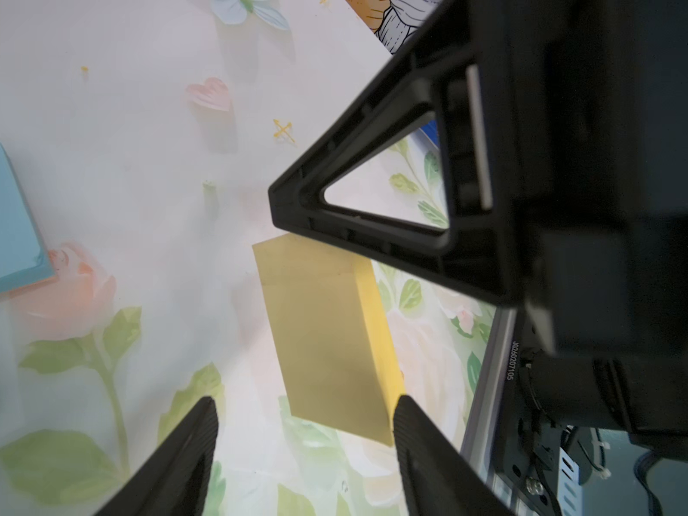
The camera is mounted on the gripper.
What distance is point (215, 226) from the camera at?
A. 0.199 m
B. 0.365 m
A.

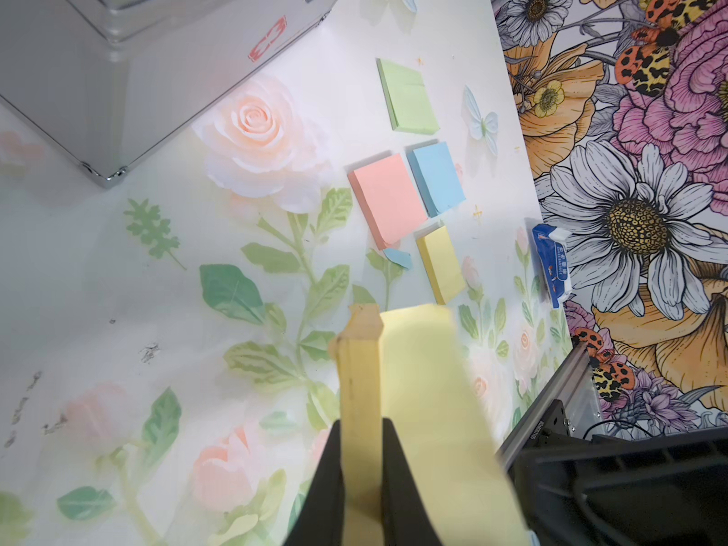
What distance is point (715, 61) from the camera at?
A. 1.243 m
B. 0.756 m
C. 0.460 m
C.

